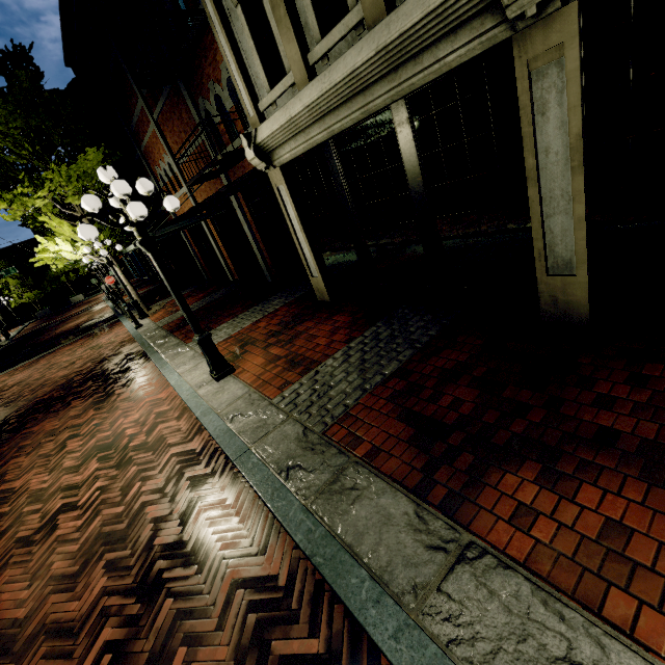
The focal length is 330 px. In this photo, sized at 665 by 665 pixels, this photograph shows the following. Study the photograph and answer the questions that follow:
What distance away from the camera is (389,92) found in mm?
4066

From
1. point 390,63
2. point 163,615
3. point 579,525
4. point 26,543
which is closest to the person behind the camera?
point 579,525

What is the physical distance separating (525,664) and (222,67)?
429 inches

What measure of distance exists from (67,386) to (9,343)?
24771mm

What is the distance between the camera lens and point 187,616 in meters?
2.65

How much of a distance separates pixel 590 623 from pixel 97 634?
11.9 ft

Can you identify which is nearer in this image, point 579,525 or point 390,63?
point 579,525

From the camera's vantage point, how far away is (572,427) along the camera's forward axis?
9.16 feet

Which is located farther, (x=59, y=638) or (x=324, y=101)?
(x=324, y=101)

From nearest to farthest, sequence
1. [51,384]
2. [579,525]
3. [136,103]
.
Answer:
[579,525], [51,384], [136,103]

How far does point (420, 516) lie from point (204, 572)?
1.98m

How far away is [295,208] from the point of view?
6.94 meters

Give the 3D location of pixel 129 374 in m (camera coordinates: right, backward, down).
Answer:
(-5.31, -8.69, 1.10)

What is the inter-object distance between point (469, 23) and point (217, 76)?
25.1ft

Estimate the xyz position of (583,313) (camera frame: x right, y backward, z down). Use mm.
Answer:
(2871, -3805, -220)

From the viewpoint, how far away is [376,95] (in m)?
4.20

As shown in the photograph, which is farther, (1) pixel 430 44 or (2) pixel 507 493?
(1) pixel 430 44

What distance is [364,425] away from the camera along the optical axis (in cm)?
370

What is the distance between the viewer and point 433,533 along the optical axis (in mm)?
2408

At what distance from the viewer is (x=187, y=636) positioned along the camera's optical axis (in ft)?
8.27

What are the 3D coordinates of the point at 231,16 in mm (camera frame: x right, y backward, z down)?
(-1748, -5738, -5460)

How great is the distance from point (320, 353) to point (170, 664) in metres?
3.93

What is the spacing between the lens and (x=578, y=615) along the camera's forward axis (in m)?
1.78
